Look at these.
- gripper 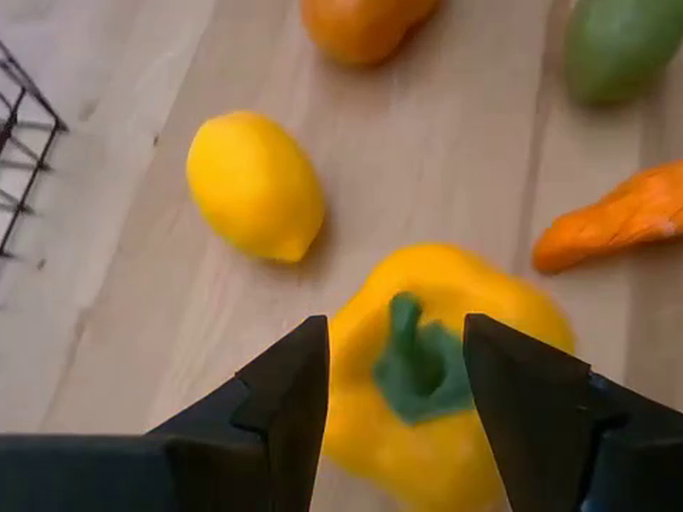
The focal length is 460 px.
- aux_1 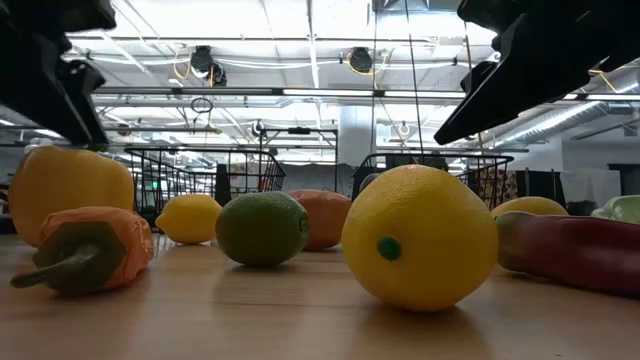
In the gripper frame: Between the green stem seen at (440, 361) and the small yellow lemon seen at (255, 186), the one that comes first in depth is the green stem.
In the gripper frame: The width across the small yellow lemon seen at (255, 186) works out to 2.5 in.
